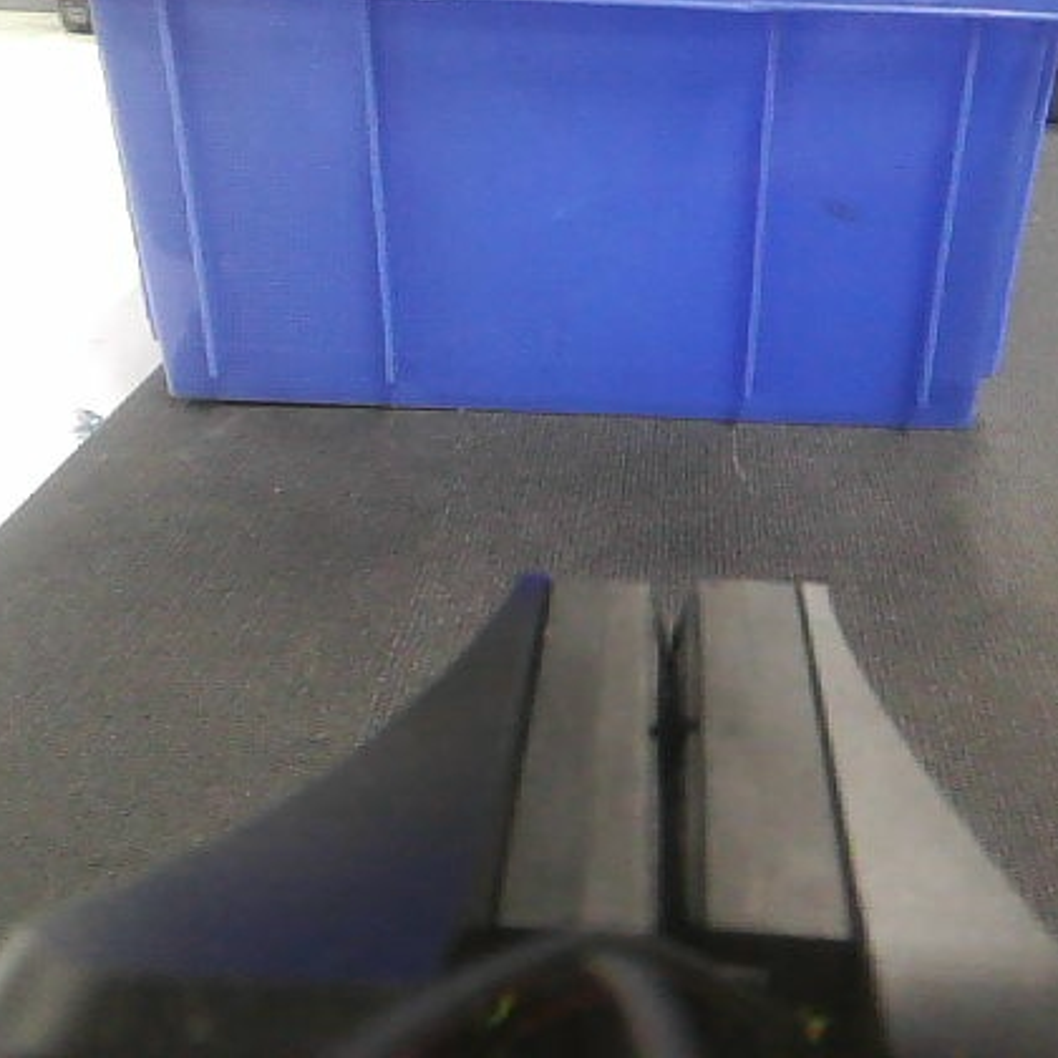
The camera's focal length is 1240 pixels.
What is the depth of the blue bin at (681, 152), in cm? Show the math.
Actual span: about 31.8 cm
Edge pixels: (114, 130), (1036, 166)
Span in the image = sqrt((1036 - 114)^2 + (166 - 130)^2) = 923 px
Depth = focal length * actual span / span in the image = 1240 * 31.8 / 923 = 42.7 cm
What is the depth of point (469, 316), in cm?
46.1
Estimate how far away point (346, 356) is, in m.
0.467
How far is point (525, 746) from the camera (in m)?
0.090
